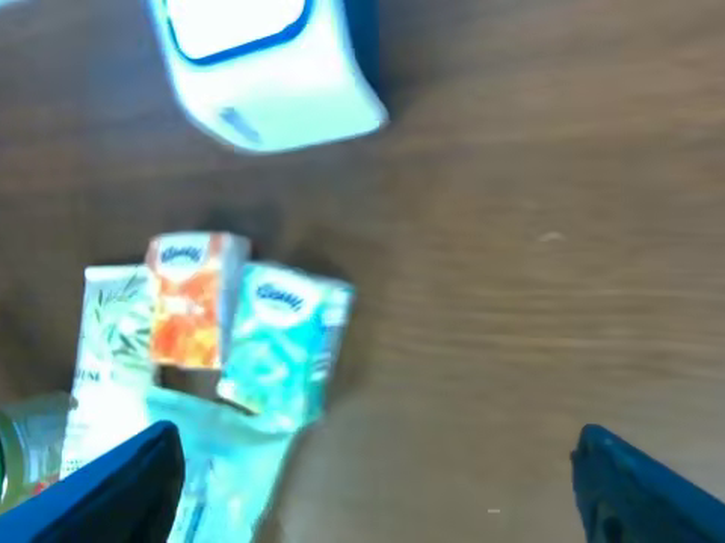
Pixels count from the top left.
- Estimate depth: the scanner at (271, 68). Use millimetres. Return JSON.
- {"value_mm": 209}
- Less than 150 mm from the camera: is that where the point at (470, 95) is? Return JSON.
- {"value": false}
- the depth at the point at (408, 41)? Use millimetres. Return JSON.
- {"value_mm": 251}
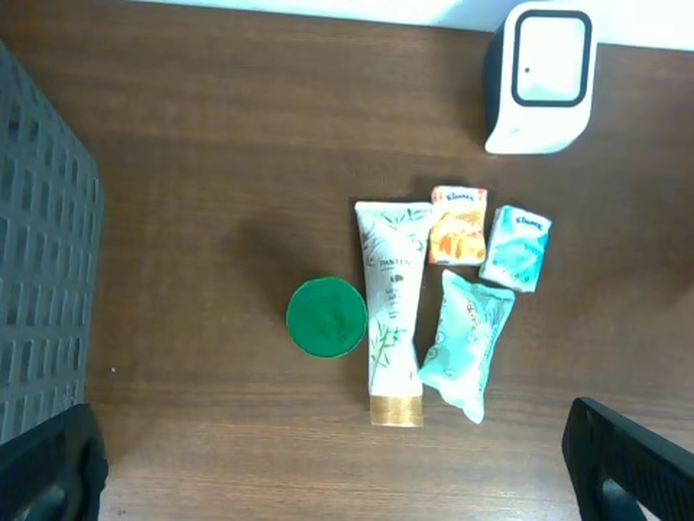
- Estimate depth: the scanner at (538, 75). Use millimetres. Return JSON.
- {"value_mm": 440}
- Less than 1000 mm from the camera: is that where the point at (190, 68) is? Return JSON.
- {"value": true}
- the depth at the point at (175, 498)? Use millimetres. Return JSON.
- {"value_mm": 428}
